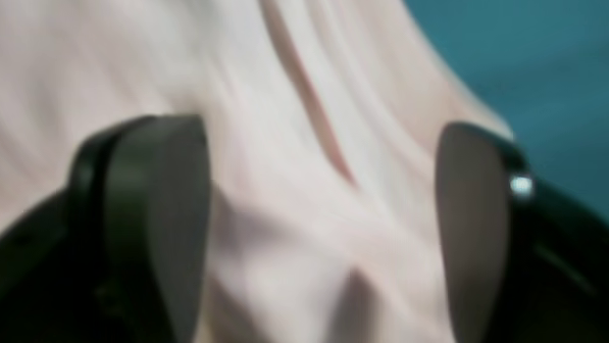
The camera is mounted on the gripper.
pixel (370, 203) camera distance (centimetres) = 16.3
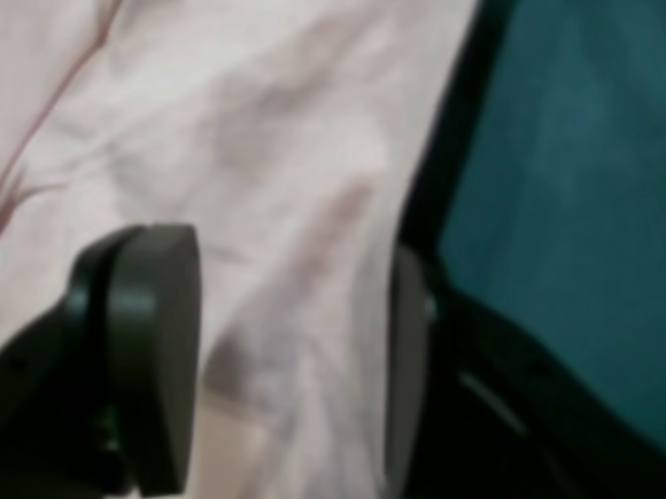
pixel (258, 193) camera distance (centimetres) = 13.3
